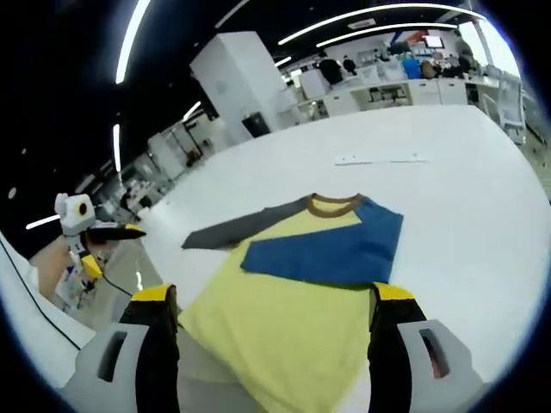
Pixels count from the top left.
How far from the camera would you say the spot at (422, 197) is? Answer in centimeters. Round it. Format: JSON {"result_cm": 28}
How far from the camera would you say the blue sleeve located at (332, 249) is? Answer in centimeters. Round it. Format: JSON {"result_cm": 31}
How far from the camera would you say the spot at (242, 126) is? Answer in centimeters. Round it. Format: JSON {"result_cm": 305}
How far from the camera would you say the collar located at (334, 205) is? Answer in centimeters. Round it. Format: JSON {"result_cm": 40}
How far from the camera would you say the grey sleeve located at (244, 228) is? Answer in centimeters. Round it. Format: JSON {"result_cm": 50}
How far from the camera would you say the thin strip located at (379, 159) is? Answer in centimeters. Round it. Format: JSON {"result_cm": 45}
